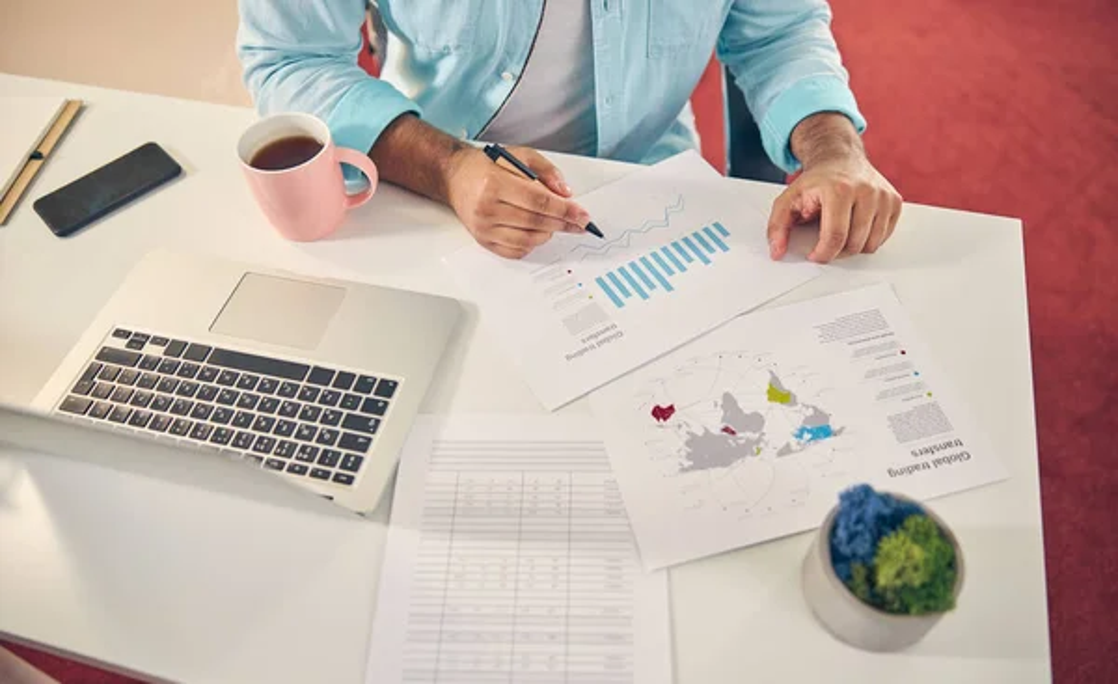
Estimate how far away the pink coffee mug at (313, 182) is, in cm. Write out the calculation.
Edges: (253, 123), (344, 221)
Physical size across the view ≈ 12.5 cm
Apparent size = √((344 - 253)² + (221 - 123)²) = 134 px
Focal length ≈ 800 px
Depth = focal length · physical size / apparent size = 800 · 12.5 / 134 = 74.6 cm
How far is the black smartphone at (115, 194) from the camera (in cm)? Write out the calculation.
Edges: (44, 223), (172, 157)
Physical size across the view ≈ 14.9 cm
Apparent size = √((172 - 44)² + (223 - 157)²) = 144 px
Depth = focal length · physical size / apparent size = 800 · 14.9 / 144 = 82.8 cm
